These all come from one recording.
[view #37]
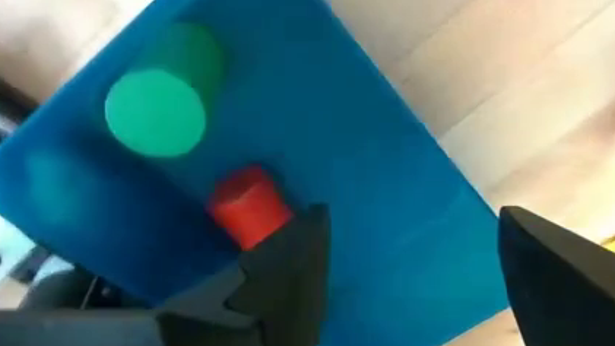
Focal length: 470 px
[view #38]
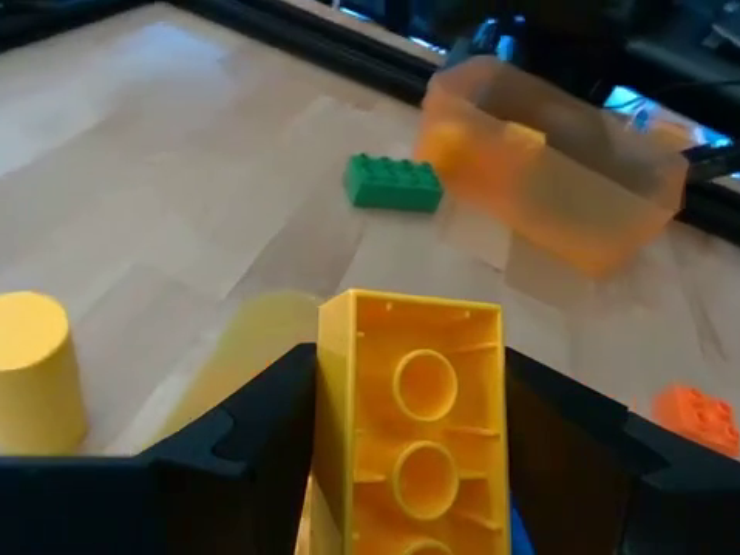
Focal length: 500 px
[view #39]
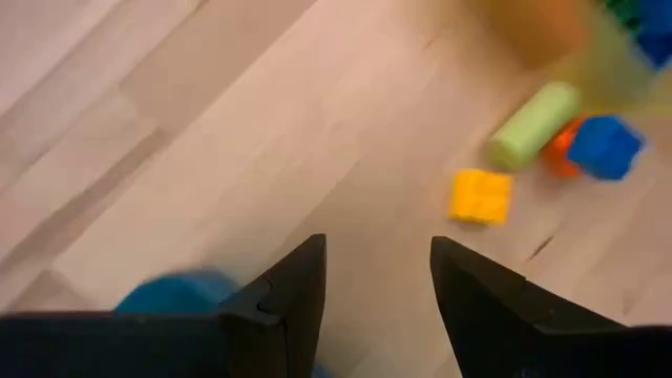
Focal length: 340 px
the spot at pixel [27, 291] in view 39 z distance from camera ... 20.1 cm.
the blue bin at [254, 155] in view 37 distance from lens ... 23.4 cm.
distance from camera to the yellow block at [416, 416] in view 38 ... 8.8 cm.
